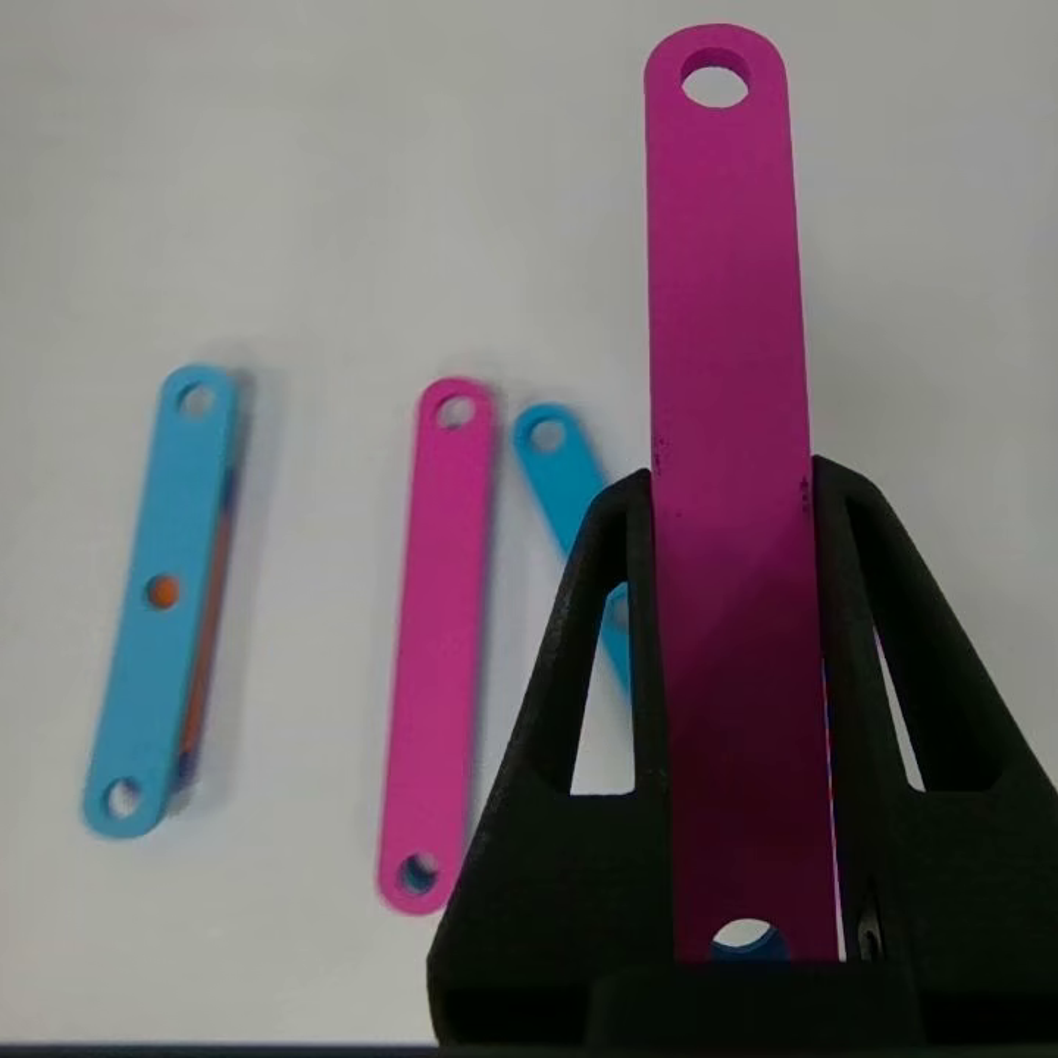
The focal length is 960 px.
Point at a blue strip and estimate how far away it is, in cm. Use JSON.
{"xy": [196, 431], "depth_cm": 24.6}
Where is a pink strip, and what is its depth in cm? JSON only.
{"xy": [450, 494], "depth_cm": 23.9}
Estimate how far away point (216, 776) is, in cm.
24.0
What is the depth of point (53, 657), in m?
0.25
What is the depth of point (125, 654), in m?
0.24
